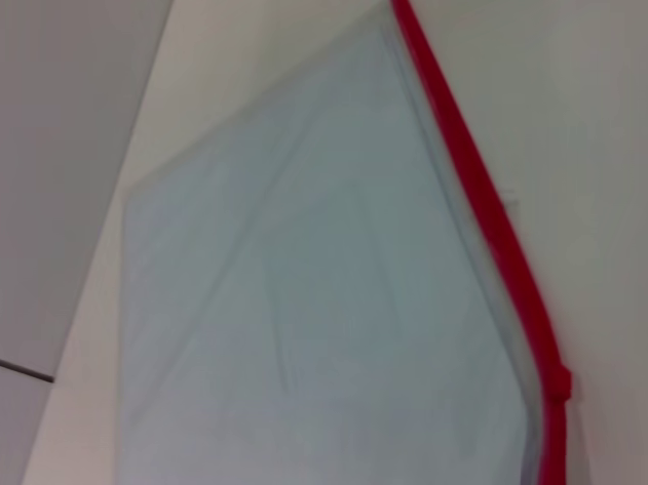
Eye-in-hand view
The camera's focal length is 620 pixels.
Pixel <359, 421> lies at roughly 26.5 cm from the camera.
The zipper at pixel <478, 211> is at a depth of 27.6 cm.
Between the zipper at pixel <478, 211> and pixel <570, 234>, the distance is 4.2 cm.
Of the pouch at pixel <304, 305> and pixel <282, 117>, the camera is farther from pixel <282, 117>.
